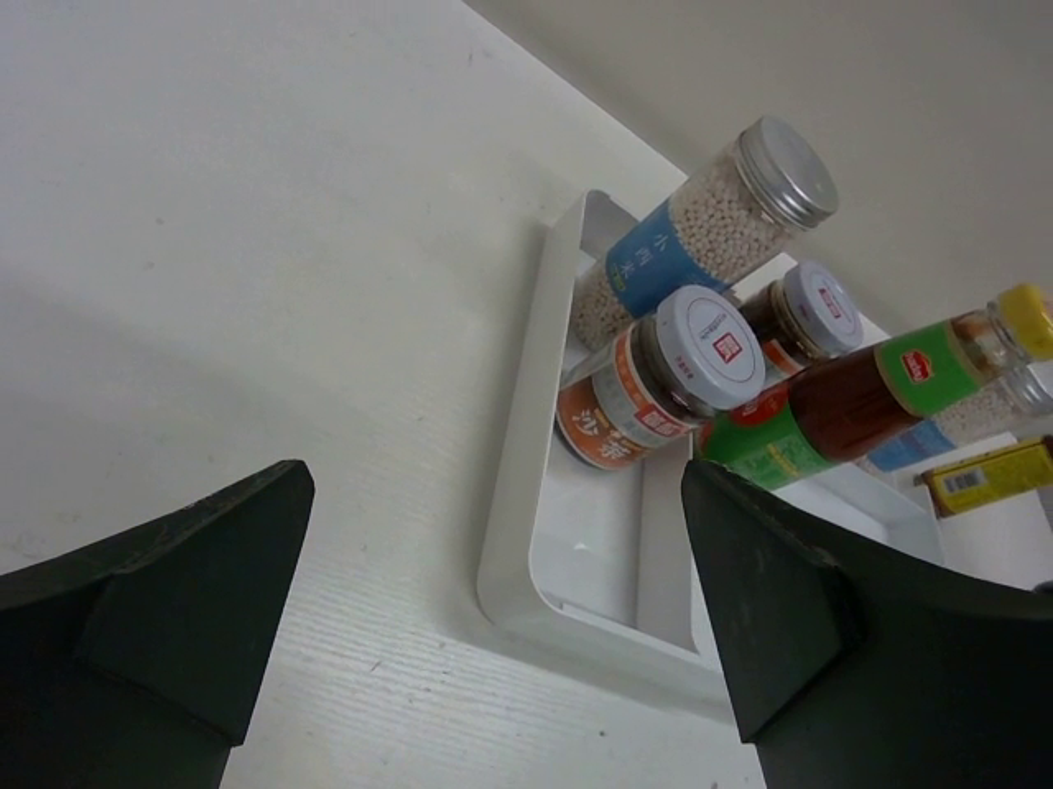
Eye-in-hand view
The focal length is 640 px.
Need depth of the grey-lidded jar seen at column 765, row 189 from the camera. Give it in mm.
289 mm
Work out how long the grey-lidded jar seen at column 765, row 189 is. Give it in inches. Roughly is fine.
6 in
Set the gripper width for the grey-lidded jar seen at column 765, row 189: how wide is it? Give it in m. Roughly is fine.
0.05 m
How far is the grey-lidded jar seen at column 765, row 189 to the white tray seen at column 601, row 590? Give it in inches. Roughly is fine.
8 in
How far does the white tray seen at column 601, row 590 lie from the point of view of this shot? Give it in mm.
315 mm
